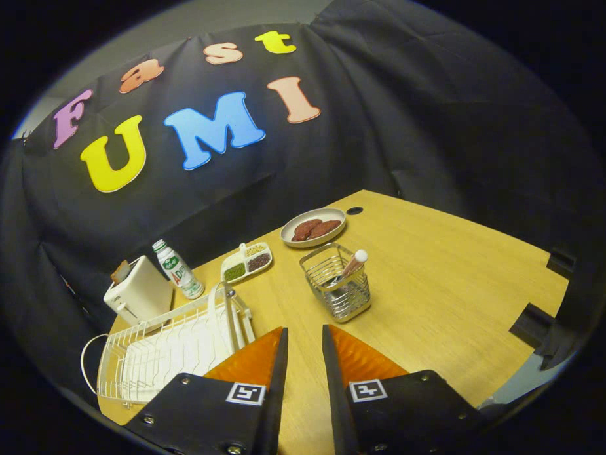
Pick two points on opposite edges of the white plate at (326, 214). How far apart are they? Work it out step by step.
True span ~ 19.6 cm
Opposite edges: (282, 238), (345, 217)
Span in the image = sqrt((345 - 282)**2 + (238 - 217)**2) = 66 px
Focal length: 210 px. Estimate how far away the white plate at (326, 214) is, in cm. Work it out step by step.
Distance = focal length * true span / span in the image = 210 * 19.6 / 66 = 62.4 cm
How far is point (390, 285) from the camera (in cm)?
34.7
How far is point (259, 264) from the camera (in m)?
0.550
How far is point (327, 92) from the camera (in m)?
0.761
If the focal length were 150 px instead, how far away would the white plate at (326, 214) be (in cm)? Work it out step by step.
Distance = focal length * true span / span in the image = 150 * 19.6 / 66 = 44.5 cm
